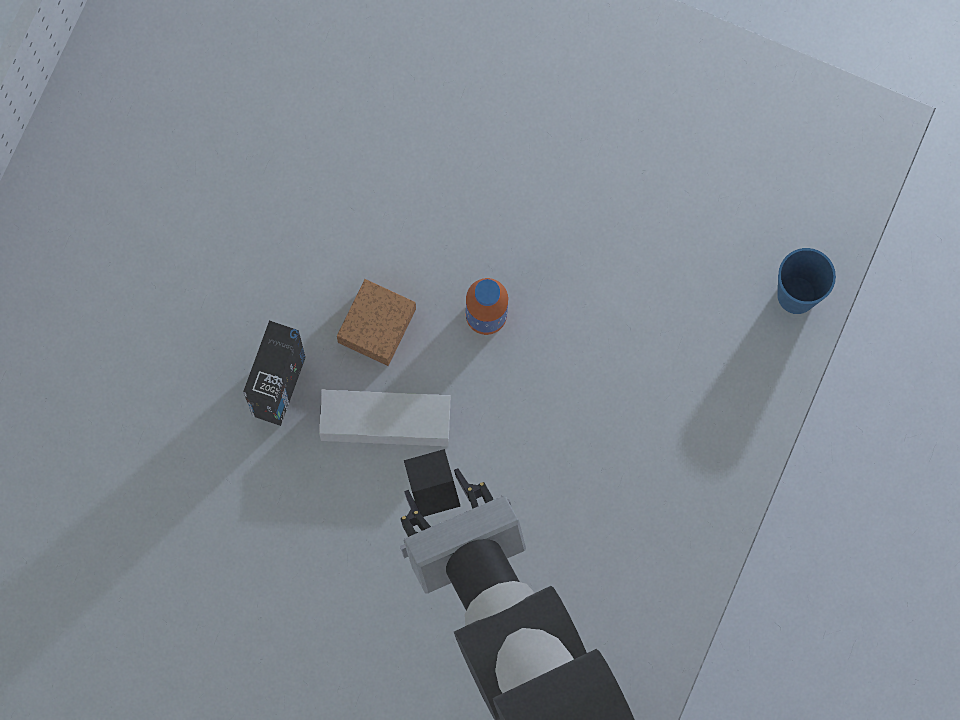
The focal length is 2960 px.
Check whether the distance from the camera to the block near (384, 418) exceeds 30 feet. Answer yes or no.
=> No.
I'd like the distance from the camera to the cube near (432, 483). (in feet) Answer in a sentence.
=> From where the picture was taken, the cube near (432, 483) is about 11.0 feet away.
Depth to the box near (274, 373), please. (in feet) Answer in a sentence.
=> The depth of the box near (274, 373) is 11.3 feet.
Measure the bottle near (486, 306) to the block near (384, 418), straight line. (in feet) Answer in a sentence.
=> distance from the bottle near (486, 306) to the block near (384, 418) is roughly 0.6 feet
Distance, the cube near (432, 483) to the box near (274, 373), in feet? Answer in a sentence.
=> Going straight from the cube near (432, 483) to the box near (274, 373) covers 0.8 feet.
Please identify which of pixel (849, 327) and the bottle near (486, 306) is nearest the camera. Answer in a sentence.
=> Between pixel (849, 327) and the bottle near (486, 306), the one closer to the camera is the bottle near (486, 306).
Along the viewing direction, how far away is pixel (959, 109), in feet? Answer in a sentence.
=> The depth of pixel (959, 109) is 15.1 feet.
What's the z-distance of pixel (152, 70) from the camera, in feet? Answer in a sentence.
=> The range from the camera to pixel (152, 70) is 12.1 feet.
